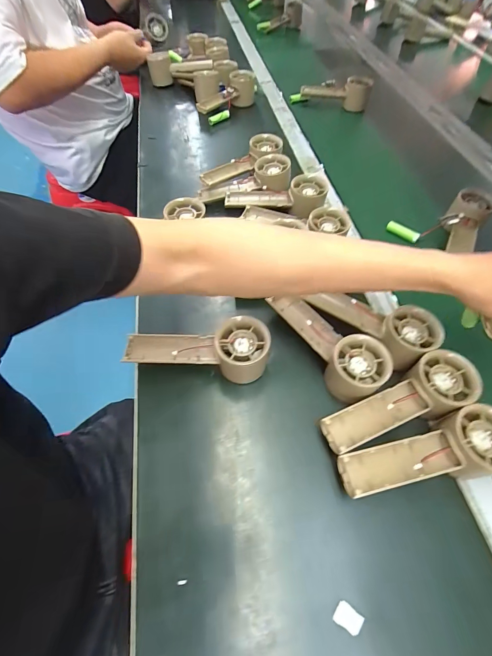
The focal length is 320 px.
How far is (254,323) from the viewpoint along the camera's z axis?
1.138ft

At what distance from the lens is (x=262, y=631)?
265 mm

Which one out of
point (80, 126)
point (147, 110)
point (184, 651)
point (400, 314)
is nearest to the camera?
point (184, 651)

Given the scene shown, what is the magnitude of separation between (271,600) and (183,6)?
186.7cm

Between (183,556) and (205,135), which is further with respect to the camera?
(205,135)

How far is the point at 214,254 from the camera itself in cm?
25.8

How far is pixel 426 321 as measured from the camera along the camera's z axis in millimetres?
354

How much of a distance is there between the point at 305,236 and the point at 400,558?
28.8 centimetres

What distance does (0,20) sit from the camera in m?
0.558

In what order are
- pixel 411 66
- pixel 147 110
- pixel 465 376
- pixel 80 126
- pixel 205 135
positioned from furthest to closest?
pixel 411 66 → pixel 80 126 → pixel 147 110 → pixel 205 135 → pixel 465 376

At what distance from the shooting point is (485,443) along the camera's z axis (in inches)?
11.62

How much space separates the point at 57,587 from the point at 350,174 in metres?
0.850

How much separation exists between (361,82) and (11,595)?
1.052 m

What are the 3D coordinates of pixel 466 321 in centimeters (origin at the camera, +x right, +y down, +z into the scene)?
(25.3, -1.0, 36.4)

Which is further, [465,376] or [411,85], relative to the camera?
[411,85]

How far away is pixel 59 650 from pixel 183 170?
67.3 centimetres

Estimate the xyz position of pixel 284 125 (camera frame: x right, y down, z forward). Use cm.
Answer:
(8.8, -46.6, 69.1)

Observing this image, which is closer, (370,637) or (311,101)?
(370,637)

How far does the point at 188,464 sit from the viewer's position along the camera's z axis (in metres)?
0.325

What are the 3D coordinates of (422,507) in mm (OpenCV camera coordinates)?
(165, 164, 311)

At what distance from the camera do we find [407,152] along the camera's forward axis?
24.94 inches

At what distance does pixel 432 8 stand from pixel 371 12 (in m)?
0.248

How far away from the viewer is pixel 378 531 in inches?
11.71
